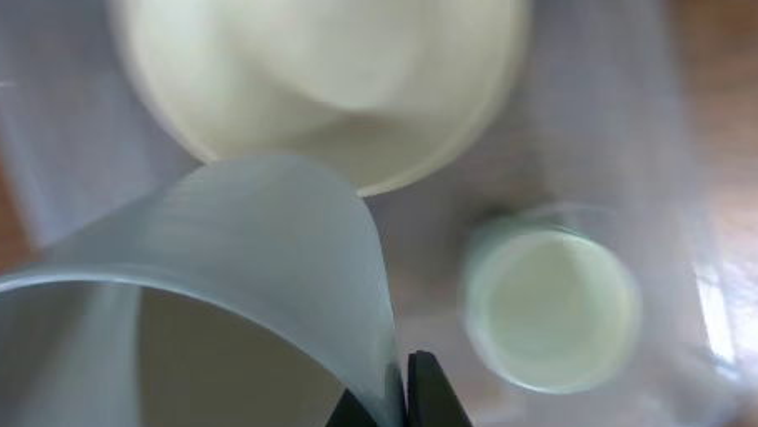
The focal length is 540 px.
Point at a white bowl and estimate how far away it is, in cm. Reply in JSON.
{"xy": [320, 5], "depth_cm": 31.8}
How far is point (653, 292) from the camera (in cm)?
38.0
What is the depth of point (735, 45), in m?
0.36
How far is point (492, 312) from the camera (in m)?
0.25
